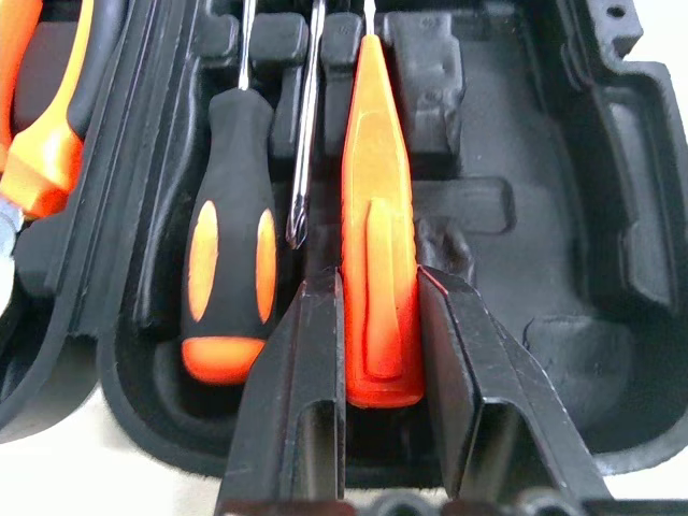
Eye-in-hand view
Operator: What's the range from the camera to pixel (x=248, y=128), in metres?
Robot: 0.116 metres
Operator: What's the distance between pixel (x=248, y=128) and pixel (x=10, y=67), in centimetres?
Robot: 7.7 centimetres
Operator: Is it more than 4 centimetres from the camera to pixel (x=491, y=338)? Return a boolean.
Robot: true
